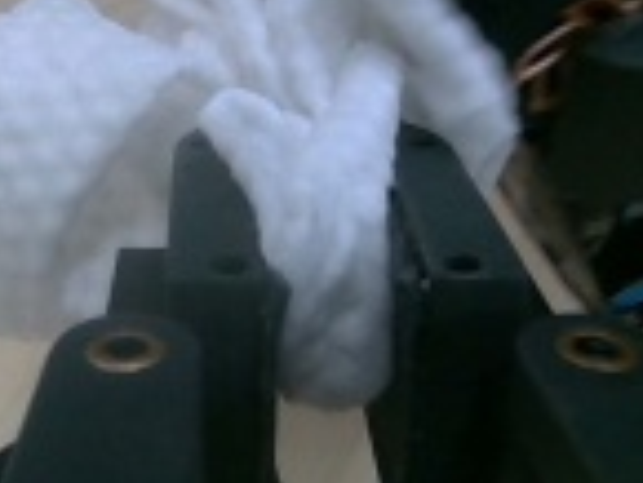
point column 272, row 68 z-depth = 10.8 cm
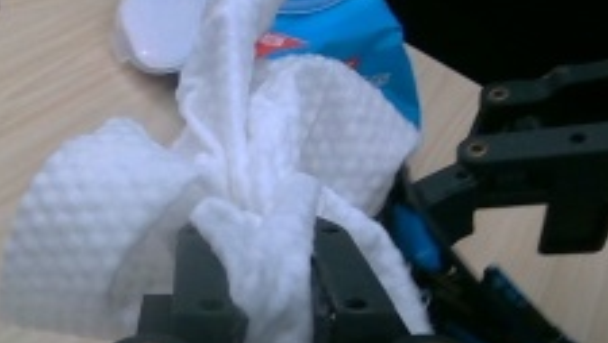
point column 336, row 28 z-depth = 31.5 cm
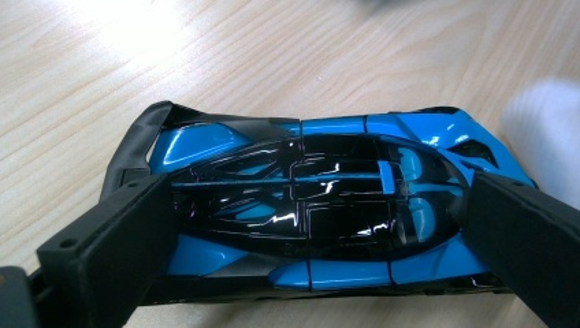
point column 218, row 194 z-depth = 9.2 cm
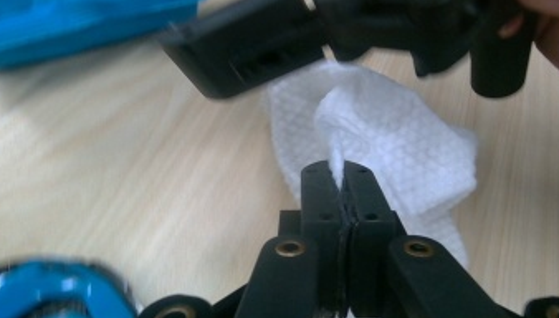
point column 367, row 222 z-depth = 6.4 cm
